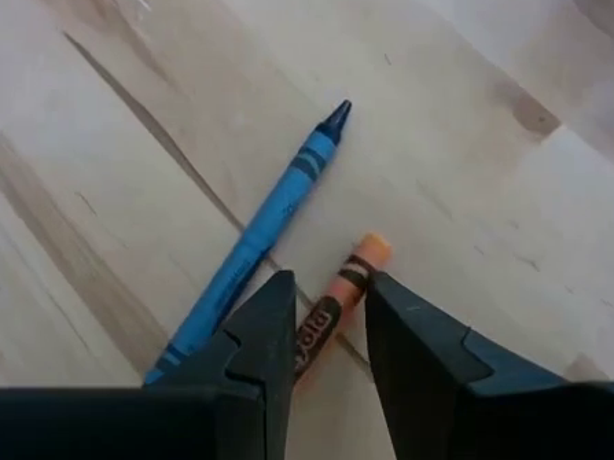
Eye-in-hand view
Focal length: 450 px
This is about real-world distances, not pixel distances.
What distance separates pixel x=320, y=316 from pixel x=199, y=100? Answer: 2.8 in
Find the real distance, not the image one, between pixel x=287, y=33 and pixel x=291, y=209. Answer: 2.2 in
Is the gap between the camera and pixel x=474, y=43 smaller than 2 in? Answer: No
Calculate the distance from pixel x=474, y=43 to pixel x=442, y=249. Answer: 2.5 in
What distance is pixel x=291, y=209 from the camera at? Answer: 4.6 in
